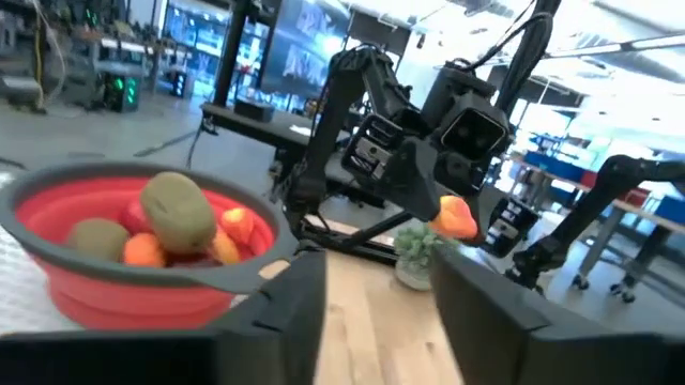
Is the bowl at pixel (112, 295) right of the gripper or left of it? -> left
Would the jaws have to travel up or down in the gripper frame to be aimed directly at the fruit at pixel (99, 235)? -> down
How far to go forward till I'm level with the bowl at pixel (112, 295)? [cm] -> 8 cm
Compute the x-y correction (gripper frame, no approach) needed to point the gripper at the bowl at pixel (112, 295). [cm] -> 15 cm left, then 7 cm down
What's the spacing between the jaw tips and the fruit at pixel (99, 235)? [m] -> 0.25 m
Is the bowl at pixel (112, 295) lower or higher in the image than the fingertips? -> lower
